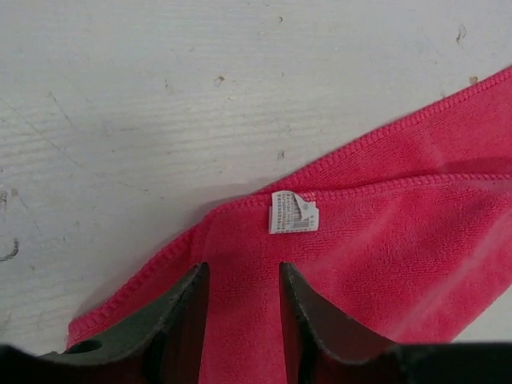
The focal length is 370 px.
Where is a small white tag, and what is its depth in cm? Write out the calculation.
Location: (293, 214)
Edge pixels: (294, 192), (294, 232)
Apparent size = 232 - 192 = 40 px
True size: about 1.9 cm
Distance = focal length * true size / apparent size = 370 * 1.9 / 40 = 17.6 cm
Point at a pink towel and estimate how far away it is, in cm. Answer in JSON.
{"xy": [438, 205], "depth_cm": 19.9}
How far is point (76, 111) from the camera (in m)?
0.148
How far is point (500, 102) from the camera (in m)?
0.219
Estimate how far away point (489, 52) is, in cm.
21.3
